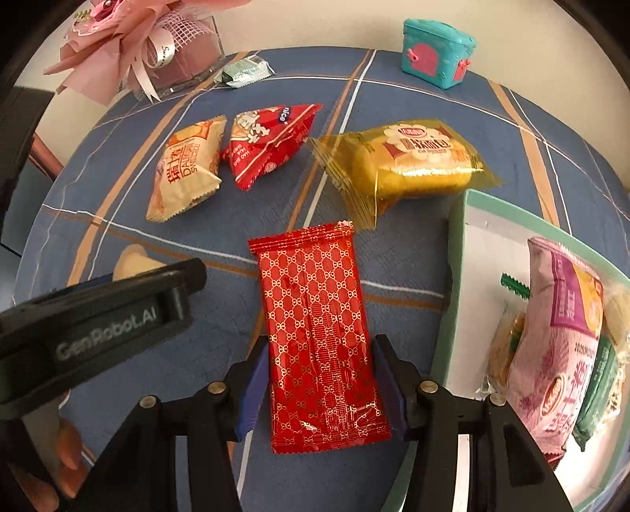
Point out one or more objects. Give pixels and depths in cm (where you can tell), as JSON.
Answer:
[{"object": "yellow cake pack", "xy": [414, 162], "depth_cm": 10.1}, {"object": "teal toy box", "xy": [437, 51]}, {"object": "red patterned packet", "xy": [319, 315], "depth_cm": 11.6}, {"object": "green-rimmed white box", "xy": [459, 252], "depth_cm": 10.9}, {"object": "jelly cup", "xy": [132, 262], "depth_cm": 11.1}, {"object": "pink bouquet vase", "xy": [158, 43]}]

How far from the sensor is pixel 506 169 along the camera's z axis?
5.93 inches

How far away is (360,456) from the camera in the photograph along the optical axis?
10.0 centimetres

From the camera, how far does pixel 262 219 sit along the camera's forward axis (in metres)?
0.150

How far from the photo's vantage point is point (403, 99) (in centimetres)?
18.3

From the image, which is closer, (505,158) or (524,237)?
(524,237)

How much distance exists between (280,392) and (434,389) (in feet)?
0.229

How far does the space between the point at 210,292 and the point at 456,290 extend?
0.448ft

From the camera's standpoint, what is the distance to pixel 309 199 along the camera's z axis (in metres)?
0.152

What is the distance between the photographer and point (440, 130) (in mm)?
112

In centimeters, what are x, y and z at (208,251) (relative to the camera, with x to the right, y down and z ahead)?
(-7.3, -1.7, 14.6)

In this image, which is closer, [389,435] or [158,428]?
[158,428]

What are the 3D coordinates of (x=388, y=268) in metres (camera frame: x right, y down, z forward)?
(0.039, -0.005, 0.133)

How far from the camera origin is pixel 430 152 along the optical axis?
10.3 cm

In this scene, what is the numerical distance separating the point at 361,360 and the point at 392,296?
0.132 feet

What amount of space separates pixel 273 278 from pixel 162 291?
2.42 inches

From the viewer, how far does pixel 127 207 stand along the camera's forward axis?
171mm

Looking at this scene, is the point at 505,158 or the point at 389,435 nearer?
the point at 389,435
